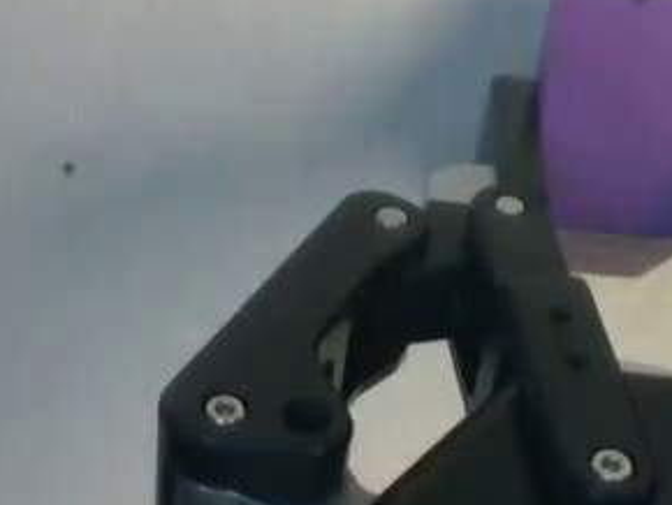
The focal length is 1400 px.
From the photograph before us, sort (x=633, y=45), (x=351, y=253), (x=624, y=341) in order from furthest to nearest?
(x=624, y=341), (x=633, y=45), (x=351, y=253)

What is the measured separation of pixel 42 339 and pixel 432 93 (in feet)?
0.33

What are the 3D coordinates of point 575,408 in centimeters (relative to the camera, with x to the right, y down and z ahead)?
(2.5, 1.6, 14.4)

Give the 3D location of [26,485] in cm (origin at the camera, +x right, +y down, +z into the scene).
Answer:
(-7.3, 5.5, 33.3)

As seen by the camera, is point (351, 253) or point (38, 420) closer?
point (351, 253)

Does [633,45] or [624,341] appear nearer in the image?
[633,45]

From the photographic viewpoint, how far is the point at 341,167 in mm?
288

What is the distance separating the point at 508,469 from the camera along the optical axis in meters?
0.14

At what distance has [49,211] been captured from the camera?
290mm

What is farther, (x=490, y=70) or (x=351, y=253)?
(x=490, y=70)

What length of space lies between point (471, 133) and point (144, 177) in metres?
0.07

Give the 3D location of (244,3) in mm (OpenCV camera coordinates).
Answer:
(-17, -46, 267)

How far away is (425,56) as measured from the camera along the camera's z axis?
10.80 inches

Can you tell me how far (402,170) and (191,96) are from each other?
1.76 inches

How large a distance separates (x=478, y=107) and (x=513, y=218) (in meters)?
0.10

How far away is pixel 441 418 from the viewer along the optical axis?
32.7 cm

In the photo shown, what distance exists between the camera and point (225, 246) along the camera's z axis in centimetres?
29.7

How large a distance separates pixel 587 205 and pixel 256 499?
0.274 ft

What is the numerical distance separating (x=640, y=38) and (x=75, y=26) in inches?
4.28

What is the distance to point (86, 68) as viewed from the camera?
0.894 ft

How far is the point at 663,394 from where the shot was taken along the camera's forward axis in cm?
15.4

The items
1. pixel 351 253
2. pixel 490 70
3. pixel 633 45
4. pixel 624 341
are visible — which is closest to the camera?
pixel 351 253

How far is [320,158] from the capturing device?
0.938ft
